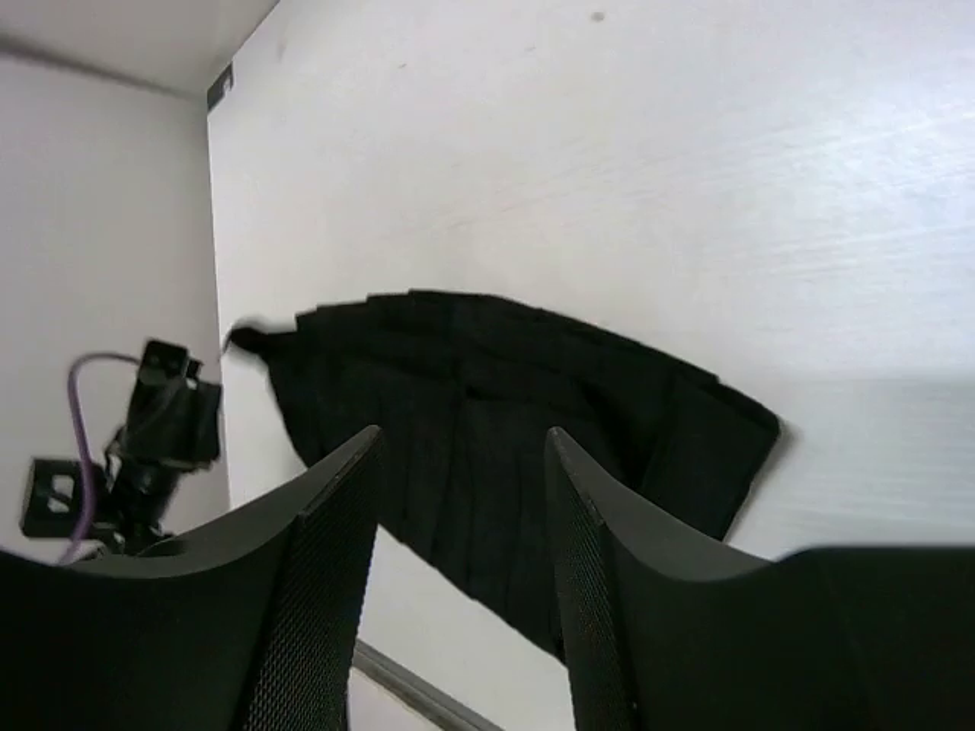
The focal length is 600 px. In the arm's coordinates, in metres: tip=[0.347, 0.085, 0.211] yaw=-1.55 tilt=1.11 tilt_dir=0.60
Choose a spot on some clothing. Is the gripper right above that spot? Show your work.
Clothing: pixel (465, 379)
Going straight down, the gripper lands at: (784, 402)
Error right in the picture ≈ -0.217 m
Error up in the picture ≈ 0.003 m
Picture right, in the arm's axes = (cos(yaw), sin(yaw)) = (cos(-1.55), sin(-1.55)) = (0.021, -1.000)
Picture up, in the arm's axes = (-sin(yaw), cos(yaw)) = (1.000, 0.021)
Move = error right × picture right + error up × picture up = -0.217 × (0.021, -1.000) + 0.003 × (1.000, 0.021) = (-0.002, 0.217) m
New position = tip + move = (0.347, 0.085) + (-0.002, 0.217) = (0.345, 0.302) m
Length of the move = √((-0.002)² + 0.217²) = 0.217 m
Lined up (within 0.02 m)? 0.217 ≥ 0.02, so no
